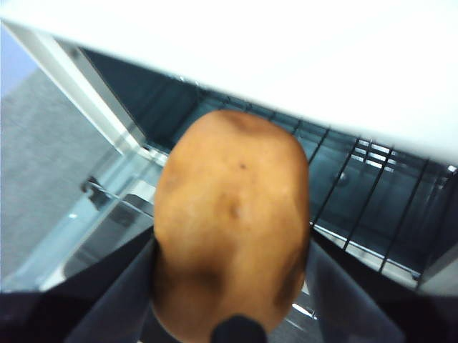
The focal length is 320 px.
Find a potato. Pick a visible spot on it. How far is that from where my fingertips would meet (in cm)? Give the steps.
Where the fingertips would meet: pixel (234, 232), depth ~ 13.4 cm
Potato: pixel (231, 200), depth ~ 9.9 cm
Ahead = object depth - fingertip depth = 9.9 - 13.4 = -3.5 cm
Right of the fingertips ~ -0.1 cm
Down from the fingertips ~ -1.7 cm
Straight-line distance = sqrt(ahead**2 + right**2 + down**2) = sqrt((-3.5)**2 + (-0.1)**2 + (-1.7)**2) = 3.9 cm
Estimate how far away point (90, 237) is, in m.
0.321
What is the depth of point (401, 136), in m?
0.094
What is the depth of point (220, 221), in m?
0.098
